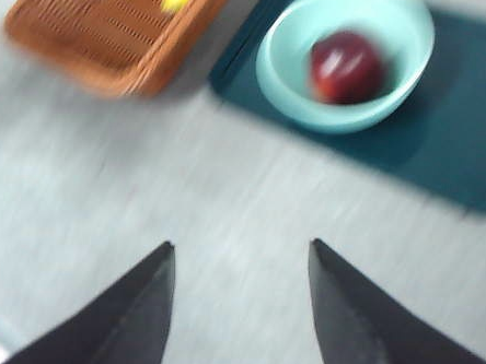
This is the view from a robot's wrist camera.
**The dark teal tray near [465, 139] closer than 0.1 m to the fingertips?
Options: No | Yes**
No

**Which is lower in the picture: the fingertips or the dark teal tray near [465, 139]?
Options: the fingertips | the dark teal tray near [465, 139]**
the fingertips

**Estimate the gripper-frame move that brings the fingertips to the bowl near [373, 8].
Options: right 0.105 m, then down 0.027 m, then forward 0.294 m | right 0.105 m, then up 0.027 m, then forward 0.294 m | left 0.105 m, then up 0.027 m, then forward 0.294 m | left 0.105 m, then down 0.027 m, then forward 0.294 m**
right 0.105 m, then up 0.027 m, then forward 0.294 m

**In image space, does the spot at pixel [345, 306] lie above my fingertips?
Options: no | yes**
no

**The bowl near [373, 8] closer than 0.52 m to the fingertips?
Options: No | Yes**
Yes

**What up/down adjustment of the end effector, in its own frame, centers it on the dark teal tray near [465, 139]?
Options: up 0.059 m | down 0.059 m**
down 0.059 m

